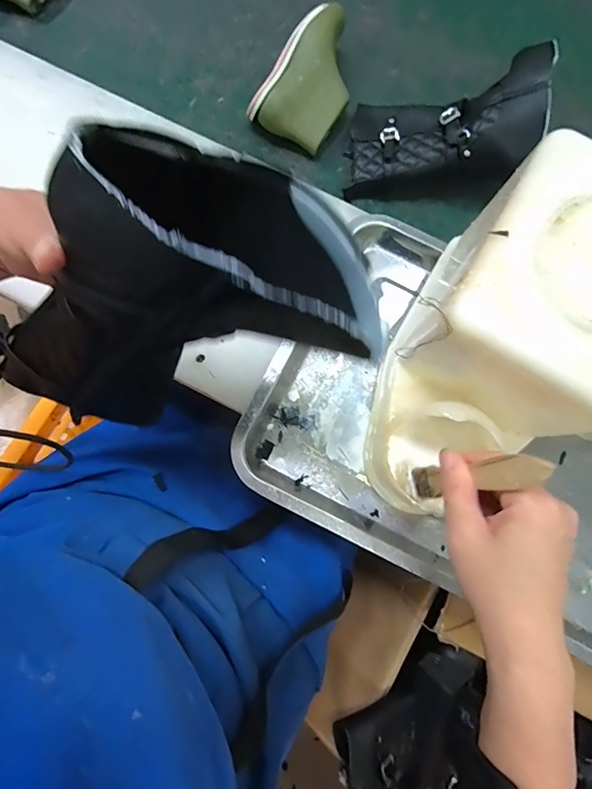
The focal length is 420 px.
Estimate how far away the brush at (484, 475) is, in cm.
26.4
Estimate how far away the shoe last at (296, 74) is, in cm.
48.4
